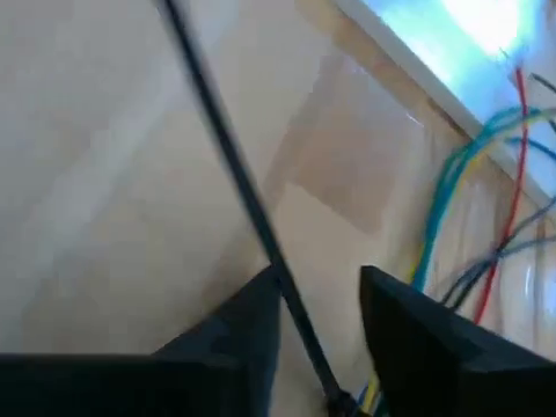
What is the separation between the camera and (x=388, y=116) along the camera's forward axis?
6.92 inches

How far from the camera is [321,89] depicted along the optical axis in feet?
0.52

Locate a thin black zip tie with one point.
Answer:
[239, 170]

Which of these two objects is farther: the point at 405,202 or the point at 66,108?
the point at 405,202

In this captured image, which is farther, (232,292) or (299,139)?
(299,139)

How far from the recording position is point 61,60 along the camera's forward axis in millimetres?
107

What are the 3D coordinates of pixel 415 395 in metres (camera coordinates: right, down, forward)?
(0.024, 0.033, 0.066)

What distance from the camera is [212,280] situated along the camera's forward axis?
113mm

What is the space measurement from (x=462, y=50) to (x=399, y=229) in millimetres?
118

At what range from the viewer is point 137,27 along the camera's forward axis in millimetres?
121

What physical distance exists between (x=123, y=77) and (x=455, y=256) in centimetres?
15.6

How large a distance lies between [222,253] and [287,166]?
0.04 meters

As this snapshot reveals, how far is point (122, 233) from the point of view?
0.10 meters

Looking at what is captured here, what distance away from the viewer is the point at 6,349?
8.4cm

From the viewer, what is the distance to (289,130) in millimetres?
143

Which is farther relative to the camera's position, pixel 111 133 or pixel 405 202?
pixel 405 202

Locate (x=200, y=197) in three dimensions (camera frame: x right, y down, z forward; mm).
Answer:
(-24, -3, 118)

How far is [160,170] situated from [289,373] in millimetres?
74
